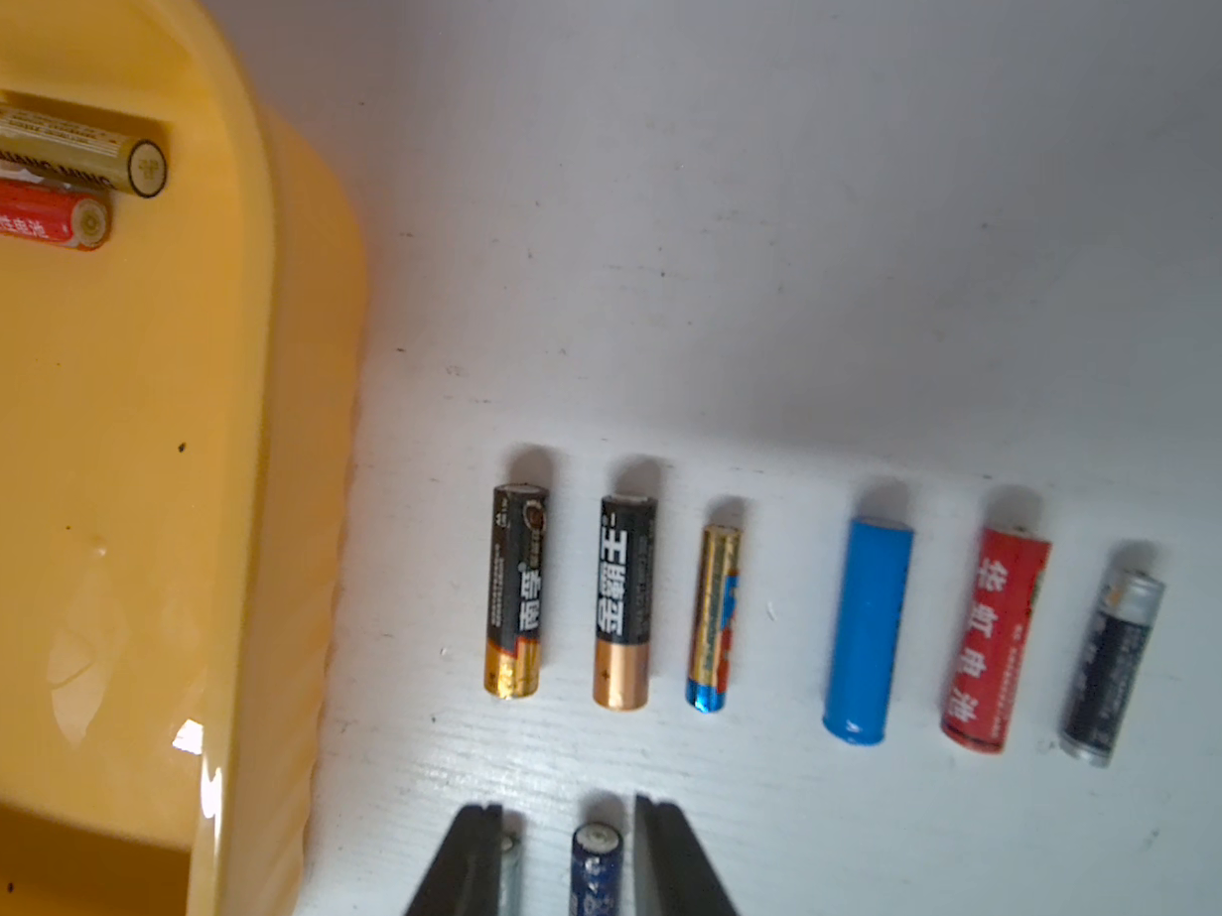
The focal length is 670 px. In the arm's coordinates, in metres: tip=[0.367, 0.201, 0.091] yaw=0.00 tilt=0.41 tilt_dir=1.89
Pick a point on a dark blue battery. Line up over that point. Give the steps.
Dark blue battery: pixel (879, 543)
Going straight down, the gripper lands at: (595, 663)
Offset right in the picture ≈ 0.063 m
Offset up in the picture ≈ 0.029 m
Picture right, in the arm's axes = (cos(yaw), sin(yaw)) = (cos(0.00), sin(0.00)) = (1.000, 0.000)
Picture up, in the arm's axes = (-sin(yaw), cos(yaw)) = (0.000, 1.000)
Move = offset right × picture right + offset up × picture up = 0.063 × (1.000, 0.000) + 0.029 × (0.000, 1.000) = (0.063, 0.029) m
Target = tip + move = (0.367, 0.201) + (0.063, 0.029) = (0.430, 0.230) m
Length of the move = √(0.063² + 0.029²) = 0.069 m
Lined up to begin with (within 0.02 m)? 0.069 ≥ 0.02, so no
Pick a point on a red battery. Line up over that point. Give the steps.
Red battery: pixel (1011, 564)
Going straight down, the gripper lands at: (595, 663)
Offset right in the picture ≈ 0.091 m
Offset up in the picture ≈ 0.026 m
Picture right, in the arm's axes = (cos(yaw), sin(yaw)) = (cos(0.00), sin(0.00)) = (1.000, 0.000)
Picture up, in the arm's axes = (-sin(yaw), cos(yaw)) = (0.000, 1.000)
Move = offset right × picture right + offset up × picture up = 0.091 × (1.000, 0.000) + 0.026 × (0.000, 1.000) = (0.091, 0.026) m
Target = tip + move = (0.367, 0.201) + (0.091, 0.026) = (0.458, 0.227) m
Length of the move = √(0.091² + 0.026²) = 0.095 m
Lined up to begin with (within 0.02 m)? 0.095 ≥ 0.02, so no
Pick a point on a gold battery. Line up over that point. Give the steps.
Gold battery: pixel (84, 154)
Going straight down, the gripper lands at: (595, 663)
Offset right in the picture ≈ -0.126 m
Offset up in the picture ≈ 0.114 m
Picture right, in the arm's axes = (cos(yaw), sin(yaw)) = (cos(0.00), sin(0.00)) = (1.000, 0.000)
Picture up, in the arm's axes = (-sin(yaw), cos(yaw)) = (0.000, 1.000)
Move = offset right × picture right + offset up × picture up = -0.126 × (1.000, 0.000) + 0.114 × (0.000, 1.000) = (-0.126, 0.114) m
Target = tip + move = (0.367, 0.201) + (-0.126, 0.114) = (0.241, 0.315) m
Length of the move = √((-0.126)² + 0.114²) = 0.170 m
Lined up to begin with (within 0.02 m)? 0.170 ≥ 0.02, so no
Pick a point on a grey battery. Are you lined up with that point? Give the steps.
Grey battery: pixel (1130, 592)
Going straight down, the gripper lands at: (595, 663)
Offset right in the picture ≈ 0.118 m
Offset up in the picture ≈ 0.020 m
Picture right, in the arm's axes = (cos(yaw), sin(yaw)) = (cos(0.00), sin(0.00)) = (1.000, 0.000)
Picture up, in the arm's axes = (-sin(yaw), cos(yaw)) = (0.000, 1.000)
Move = offset right × picture right + offset up × picture up = 0.118 × (1.000, 0.000) + 0.020 × (0.000, 1.000) = (0.118, 0.020) m
Target = tip + move = (0.367, 0.201) + (0.118, 0.020) = (0.485, 0.221) m
Length of the move = √(0.118² + 0.020²) = 0.120 m
Lined up (within 0.02 m)? 0.120 ≥ 0.02, so no
